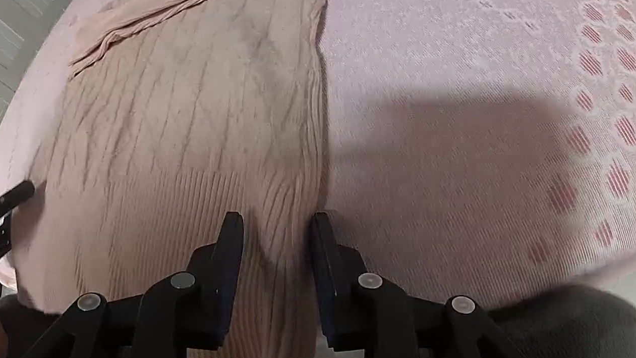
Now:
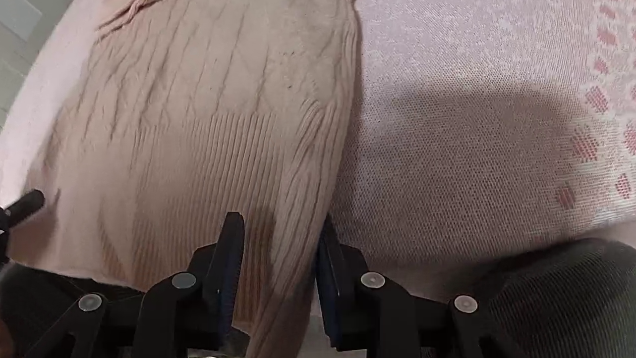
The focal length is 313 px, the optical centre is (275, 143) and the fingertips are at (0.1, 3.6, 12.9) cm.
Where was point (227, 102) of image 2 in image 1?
[191, 157]
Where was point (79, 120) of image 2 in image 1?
[54, 163]
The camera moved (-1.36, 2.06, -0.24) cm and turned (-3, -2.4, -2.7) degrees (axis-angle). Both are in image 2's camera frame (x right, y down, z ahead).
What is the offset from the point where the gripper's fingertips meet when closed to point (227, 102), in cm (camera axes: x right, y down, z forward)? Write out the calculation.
Match in image 1: (191, 157)
Lens distortion: small
Without the rotation = (191, 157) rotated by (3, 2.4, 2.7) degrees = (205, 137)
Disparity in y = 137 - 102 = 35 px
Pixels from centre = 137 - 143 = -6 px
Depth = (focal length * move down - pixels from centre * move ahead) / disparity = (313 * 2.06 - (-6) * (-0.24)) / 35 = (644.78 - 1.44) / 35 = 643.34 / 35 = 18.4 cm
Right of the camera = (x - centre x) * depth / focal length = (227 - 275) * 18.4 / 313 = -2.8 cm
Down from the camera = (y - centre y) * depth / focal length = (102 - 143) * 18.4 / 313 = -2.4 cm
Offset = (right, down, depth) - fingertips = (-2.8, -2.4, 18.4) - (0.1, 3.6, 12.9) = (-2.9, -6.0, 5.5) cm
Between the fingers? no
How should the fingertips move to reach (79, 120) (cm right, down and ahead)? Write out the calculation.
Match in image 1: (54, 163)
Lens distortion: too large to triangulate
Depth: about 27.9 cm
Right of the camera: about -20.4 cm
Down from the camera: about -2.4 cm
Offset = (right, down, depth) - fingertips = (-20.4, -2.4, 27.9) - (0.1, 3.6, 12.9) = (-20.5, -6.0, 15.0) cm
Between the fingers? no
